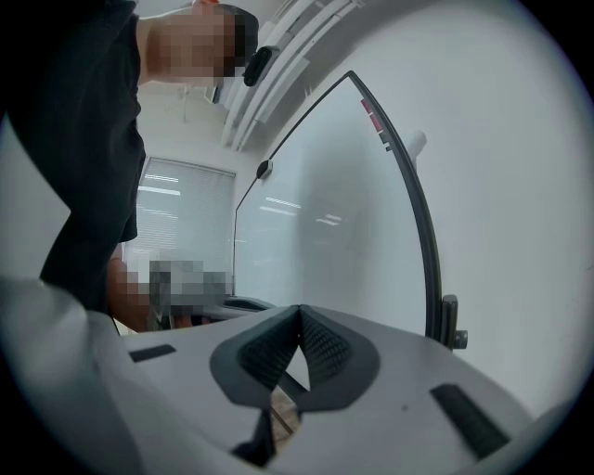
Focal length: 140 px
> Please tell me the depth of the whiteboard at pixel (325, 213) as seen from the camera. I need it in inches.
12.1 in
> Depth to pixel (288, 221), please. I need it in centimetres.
43.6 cm
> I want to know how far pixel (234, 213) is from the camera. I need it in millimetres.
1571 mm
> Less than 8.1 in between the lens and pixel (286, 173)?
Nope
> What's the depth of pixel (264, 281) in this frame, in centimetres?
55.7 cm
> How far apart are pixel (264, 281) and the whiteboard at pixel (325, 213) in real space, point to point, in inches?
15.7 in
